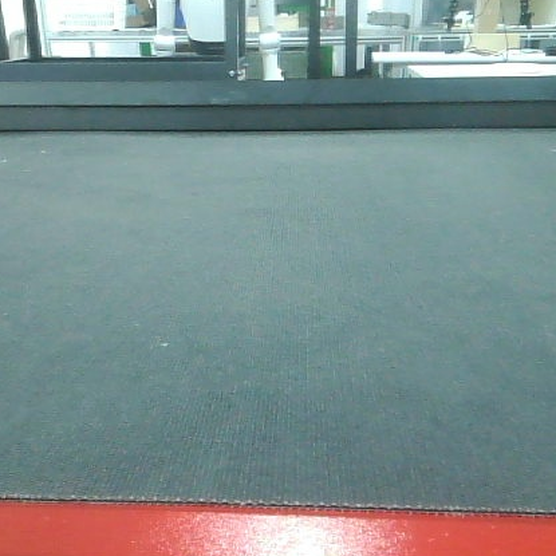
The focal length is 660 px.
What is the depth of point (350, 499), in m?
0.273
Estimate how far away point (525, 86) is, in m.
1.040
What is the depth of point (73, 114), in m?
1.119
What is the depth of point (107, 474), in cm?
29.1
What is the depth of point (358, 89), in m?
1.046
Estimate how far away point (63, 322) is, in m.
0.440
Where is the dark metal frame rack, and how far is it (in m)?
(232, 67), 1.811 m
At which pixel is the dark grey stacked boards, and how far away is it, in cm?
(529, 101), 105.1 cm
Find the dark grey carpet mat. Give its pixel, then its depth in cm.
(480, 319), 42.9 cm
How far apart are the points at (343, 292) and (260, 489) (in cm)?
22.6
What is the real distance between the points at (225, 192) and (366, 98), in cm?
41.8
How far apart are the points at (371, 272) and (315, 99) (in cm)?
63.8
